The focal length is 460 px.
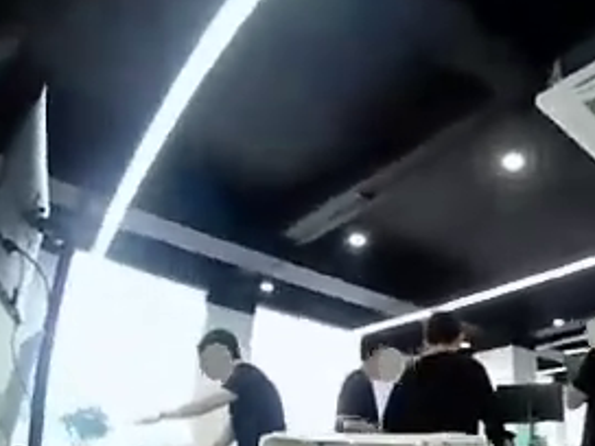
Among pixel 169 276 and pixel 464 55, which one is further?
pixel 169 276

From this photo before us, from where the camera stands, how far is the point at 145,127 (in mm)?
3059

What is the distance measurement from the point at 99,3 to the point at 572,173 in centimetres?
320.7

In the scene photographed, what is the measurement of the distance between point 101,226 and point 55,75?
1.77 metres

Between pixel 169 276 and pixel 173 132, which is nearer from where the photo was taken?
pixel 173 132

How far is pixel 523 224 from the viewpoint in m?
3.46

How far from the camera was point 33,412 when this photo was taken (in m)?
0.80

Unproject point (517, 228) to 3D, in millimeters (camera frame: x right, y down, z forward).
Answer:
(1811, 25, 3526)

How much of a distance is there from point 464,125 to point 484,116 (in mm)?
140

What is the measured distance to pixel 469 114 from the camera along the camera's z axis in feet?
8.48

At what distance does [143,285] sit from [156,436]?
60.29 inches

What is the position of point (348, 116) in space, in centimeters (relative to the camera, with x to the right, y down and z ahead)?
(30.7, -66.0, 280.3)

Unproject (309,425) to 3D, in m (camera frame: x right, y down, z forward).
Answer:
(0.086, 2.228, 4.772)

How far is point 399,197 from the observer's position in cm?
344.3

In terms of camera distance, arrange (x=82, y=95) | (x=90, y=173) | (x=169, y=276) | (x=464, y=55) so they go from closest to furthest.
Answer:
(x=464, y=55) < (x=82, y=95) < (x=90, y=173) < (x=169, y=276)

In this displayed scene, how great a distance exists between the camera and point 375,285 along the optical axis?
4.90m

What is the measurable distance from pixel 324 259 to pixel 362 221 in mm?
821

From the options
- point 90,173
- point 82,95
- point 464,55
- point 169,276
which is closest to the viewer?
point 464,55

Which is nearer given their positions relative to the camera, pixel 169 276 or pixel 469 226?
pixel 469 226

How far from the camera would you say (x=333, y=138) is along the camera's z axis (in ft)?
9.85

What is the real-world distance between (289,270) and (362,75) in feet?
8.11

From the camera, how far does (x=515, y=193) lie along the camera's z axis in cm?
313.2

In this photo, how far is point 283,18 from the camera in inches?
87.60
